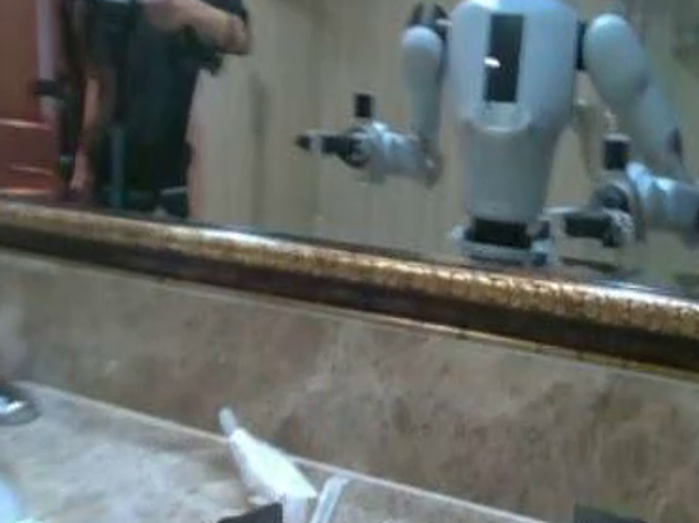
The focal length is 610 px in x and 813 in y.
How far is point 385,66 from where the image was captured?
317.7 centimetres

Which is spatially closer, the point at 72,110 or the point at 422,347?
the point at 422,347

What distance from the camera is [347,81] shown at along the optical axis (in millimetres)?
3100

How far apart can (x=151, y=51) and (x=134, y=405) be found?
1.231 meters

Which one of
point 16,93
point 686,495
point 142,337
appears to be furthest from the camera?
point 16,93

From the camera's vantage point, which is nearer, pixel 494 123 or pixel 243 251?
pixel 243 251

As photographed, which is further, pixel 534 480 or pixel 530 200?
pixel 530 200

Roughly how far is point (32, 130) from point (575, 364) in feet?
7.821

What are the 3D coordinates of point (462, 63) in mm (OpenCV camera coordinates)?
(252, -326, 1365)

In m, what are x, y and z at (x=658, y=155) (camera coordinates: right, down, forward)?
(0.664, -0.171, 1.282)

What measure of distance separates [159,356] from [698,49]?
2569 millimetres

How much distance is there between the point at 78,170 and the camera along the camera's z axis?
1.765 meters

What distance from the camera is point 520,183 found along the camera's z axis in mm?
1363

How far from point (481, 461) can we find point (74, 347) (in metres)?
0.503

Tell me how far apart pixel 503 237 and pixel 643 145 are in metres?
0.334

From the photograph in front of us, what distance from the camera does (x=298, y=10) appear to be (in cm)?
303.6

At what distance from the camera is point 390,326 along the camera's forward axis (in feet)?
1.986

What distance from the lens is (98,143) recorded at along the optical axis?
5.732ft

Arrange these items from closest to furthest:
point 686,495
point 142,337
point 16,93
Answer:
point 686,495, point 142,337, point 16,93

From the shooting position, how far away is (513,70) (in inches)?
51.25

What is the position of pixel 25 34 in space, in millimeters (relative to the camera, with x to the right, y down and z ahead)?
(-1191, -622, 2407)

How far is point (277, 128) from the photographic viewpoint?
119.98 inches

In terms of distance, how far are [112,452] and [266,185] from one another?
241.9 centimetres
